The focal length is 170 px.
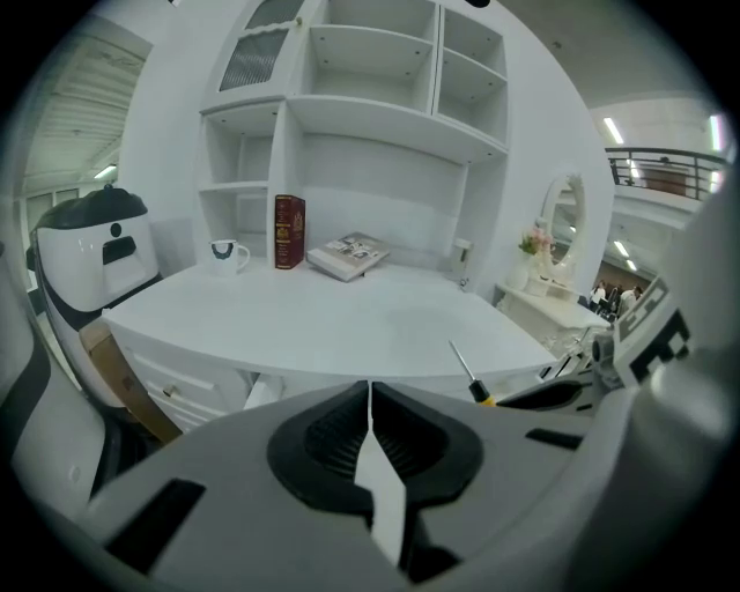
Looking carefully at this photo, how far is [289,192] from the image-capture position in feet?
1.704

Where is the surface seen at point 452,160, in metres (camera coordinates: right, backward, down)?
(0.356, -0.595, -0.584)

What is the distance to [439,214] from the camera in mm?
706

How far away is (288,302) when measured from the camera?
0.344 metres

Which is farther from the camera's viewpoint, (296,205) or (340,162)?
(340,162)

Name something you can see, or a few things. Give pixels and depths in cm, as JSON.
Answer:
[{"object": "red book", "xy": [289, 232], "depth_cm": 48.3}, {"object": "flat book", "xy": [350, 254], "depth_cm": 54.5}]

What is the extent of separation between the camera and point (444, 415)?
0.207ft

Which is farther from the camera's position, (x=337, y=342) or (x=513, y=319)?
(x=513, y=319)

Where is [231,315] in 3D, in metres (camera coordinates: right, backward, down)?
(-0.249, -0.268, 0.034)

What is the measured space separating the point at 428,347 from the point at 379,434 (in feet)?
0.672

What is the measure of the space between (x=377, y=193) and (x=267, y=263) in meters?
0.504

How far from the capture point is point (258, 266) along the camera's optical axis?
1.674 feet

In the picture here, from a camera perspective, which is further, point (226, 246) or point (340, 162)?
point (340, 162)

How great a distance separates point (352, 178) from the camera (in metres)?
0.624

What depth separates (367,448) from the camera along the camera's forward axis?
0.742 ft

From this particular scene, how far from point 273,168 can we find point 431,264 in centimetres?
72.4

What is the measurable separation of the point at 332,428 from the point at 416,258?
0.784 meters

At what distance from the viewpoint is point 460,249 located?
0.658 meters
